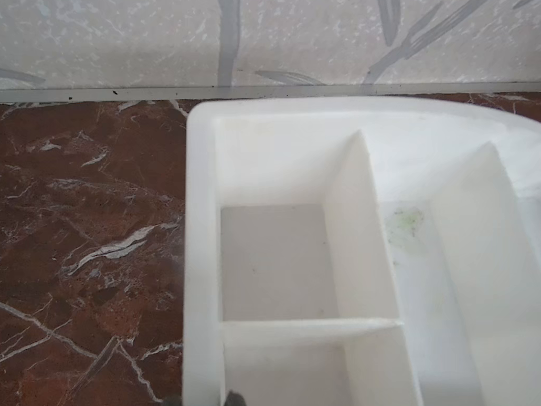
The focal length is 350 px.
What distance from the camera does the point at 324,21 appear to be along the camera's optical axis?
44.6 cm

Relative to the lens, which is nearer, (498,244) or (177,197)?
(498,244)

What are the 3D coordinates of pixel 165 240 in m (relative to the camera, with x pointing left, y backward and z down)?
(0.116, -0.369, 0.039)

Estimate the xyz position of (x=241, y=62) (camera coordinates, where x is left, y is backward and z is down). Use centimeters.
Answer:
(4.3, -47.2, -17.3)

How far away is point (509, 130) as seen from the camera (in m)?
0.167

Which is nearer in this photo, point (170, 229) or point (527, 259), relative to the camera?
point (527, 259)

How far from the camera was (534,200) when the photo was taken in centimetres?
19.2

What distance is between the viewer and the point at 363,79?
1.758 feet

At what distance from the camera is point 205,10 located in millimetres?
401

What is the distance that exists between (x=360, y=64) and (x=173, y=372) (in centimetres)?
43.1

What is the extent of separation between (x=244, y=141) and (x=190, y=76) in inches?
14.59

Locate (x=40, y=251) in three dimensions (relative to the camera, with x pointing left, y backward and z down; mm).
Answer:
(246, -337, 48)

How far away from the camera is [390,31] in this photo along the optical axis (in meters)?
0.477

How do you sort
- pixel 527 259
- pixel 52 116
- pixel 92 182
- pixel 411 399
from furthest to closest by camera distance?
pixel 52 116, pixel 92 182, pixel 527 259, pixel 411 399

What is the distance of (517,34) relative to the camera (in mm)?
520

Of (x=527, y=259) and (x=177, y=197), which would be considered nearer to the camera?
(x=527, y=259)

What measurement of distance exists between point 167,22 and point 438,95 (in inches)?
14.81

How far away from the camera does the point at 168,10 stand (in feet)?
1.281

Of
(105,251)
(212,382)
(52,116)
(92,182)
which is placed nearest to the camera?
(212,382)

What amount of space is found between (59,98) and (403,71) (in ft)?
1.535

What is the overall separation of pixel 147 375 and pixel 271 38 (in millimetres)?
386

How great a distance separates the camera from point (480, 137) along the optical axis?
0.168m

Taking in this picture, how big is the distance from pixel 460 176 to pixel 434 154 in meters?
0.019
